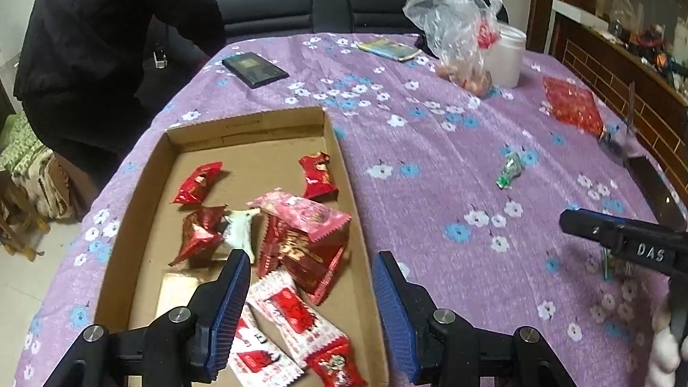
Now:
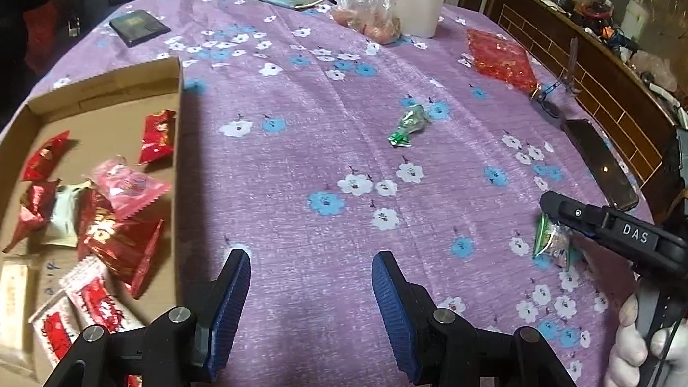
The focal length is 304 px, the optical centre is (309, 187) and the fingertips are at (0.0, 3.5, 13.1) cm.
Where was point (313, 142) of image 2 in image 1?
[442, 184]
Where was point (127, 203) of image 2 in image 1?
[317, 228]
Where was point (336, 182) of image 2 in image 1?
[463, 217]
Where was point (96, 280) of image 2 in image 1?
[287, 290]
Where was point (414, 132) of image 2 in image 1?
[514, 176]
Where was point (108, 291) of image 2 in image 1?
[299, 299]
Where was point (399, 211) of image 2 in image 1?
[508, 238]
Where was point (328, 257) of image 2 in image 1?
[463, 271]
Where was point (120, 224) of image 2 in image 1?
[313, 244]
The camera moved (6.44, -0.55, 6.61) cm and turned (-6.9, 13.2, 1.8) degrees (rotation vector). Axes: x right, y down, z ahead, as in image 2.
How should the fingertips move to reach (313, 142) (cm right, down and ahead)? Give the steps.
Same point in image 1: (442, 184)
Lens distortion: too large to triangulate
Estimated depth ≈ 25.4 cm
Right of the camera = (x - centre x) · depth / focal length = (313 - 309) · 25.4 / 304 = 0.3 cm
Down from the camera = (y - centre y) · depth / focal length = (142 - 187) · 25.4 / 304 = -3.8 cm
Offset = (right, down, depth) - fingertips = (0.3, -3.8, 25.4) - (0.0, 3.5, 13.1) = (0.3, -7.3, 12.3) cm
Between the fingers? no
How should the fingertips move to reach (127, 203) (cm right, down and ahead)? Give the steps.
Same point in image 1: (317, 228)
Lens distortion: too large to triangulate
Estimated depth ≈ 16.1 cm
Right of the camera ≈ -11.2 cm
Down from the camera ≈ 1.0 cm
Offset = (right, down, depth) - fingertips = (-11.2, 1.0, 16.1) - (0.0, 3.5, 13.1) = (-11.2, -2.5, 3.0) cm
Between the fingers? no
